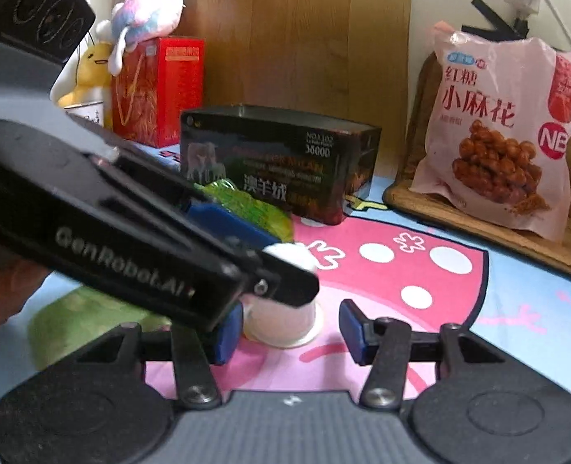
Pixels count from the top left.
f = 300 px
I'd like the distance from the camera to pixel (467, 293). ~7.1 inches.
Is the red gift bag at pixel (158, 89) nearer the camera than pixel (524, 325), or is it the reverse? Pixel (524, 325).
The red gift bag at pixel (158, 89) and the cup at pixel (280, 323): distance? ~16.9 inches.
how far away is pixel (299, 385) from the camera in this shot ~4.9 inches.
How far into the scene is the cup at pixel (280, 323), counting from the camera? ~5.3 inches.
